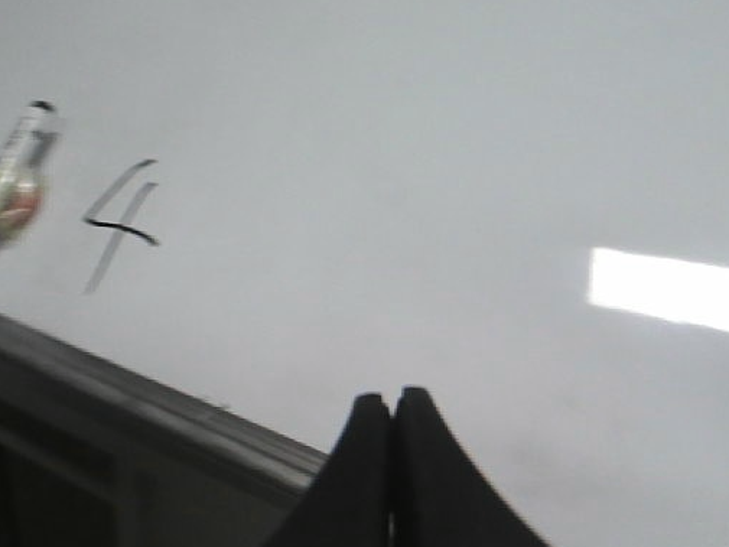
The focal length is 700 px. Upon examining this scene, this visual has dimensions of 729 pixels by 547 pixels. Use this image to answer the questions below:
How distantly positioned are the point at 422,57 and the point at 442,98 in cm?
3.5

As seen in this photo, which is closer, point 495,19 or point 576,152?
point 576,152

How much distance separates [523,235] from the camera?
33.2 centimetres

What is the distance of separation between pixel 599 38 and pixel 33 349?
34.5cm

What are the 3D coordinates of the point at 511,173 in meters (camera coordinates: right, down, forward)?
(0.074, -0.050, 0.349)

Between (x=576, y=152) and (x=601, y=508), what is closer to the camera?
(x=601, y=508)

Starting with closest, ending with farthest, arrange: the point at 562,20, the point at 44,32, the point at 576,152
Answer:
1. the point at 576,152
2. the point at 562,20
3. the point at 44,32

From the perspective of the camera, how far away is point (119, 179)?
0.441m

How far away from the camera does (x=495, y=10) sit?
399mm

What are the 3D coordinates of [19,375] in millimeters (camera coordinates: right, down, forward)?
(-188, 56, 399)

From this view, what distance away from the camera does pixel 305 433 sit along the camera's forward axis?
1.054ft

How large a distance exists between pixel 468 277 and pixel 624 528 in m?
0.125

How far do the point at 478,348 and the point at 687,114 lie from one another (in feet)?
0.493

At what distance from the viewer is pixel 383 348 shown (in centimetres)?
33.0

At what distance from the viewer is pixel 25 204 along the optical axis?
44.9 centimetres

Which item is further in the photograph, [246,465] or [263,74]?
[263,74]

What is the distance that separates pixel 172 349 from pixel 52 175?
6.75 inches

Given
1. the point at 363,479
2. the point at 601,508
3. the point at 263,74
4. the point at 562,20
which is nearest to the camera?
the point at 363,479

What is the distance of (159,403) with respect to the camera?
35.0 centimetres

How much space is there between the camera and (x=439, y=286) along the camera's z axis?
1.099 ft

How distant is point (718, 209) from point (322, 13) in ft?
0.877

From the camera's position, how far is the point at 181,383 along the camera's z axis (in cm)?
35.6

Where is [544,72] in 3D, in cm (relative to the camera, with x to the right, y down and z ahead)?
(9.5, -10.6, 36.8)
